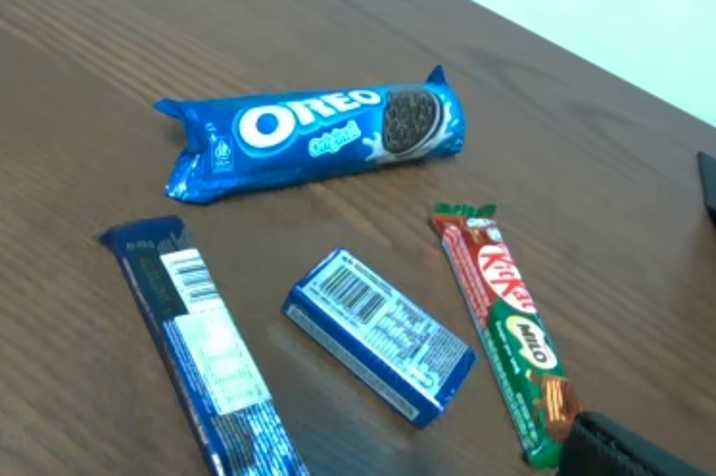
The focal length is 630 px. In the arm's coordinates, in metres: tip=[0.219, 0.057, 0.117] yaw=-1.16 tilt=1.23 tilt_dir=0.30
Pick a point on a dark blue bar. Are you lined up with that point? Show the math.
Dark blue bar: at (212, 380)
Spot straight below the gripper: below the image
Offset right in the image ≈ 0.013 m
Offset up in the image ≈ 0.072 m
Image right, in the arm's axes = (cos(yaw), sin(yaw)) = (cos(-1.16), sin(-1.16)) = (0.399, -0.917)
Image up, in the arm's axes = (-sin(yaw), cos(yaw)) = (0.917, 0.399)
Move = offset right · image right + offset up · image up = 0.013 · (0.399, -0.917) + 0.072 · (0.917, 0.399) = (0.071, 0.017) m
New position = tip + move = (0.219, 0.057) + (0.071, 0.017) = (0.290, 0.074) m
Length of the move = √(0.071² + 0.017²) = 0.073 m
Lined up (within 0.02 m)? 0.073 ≥ 0.02, so no
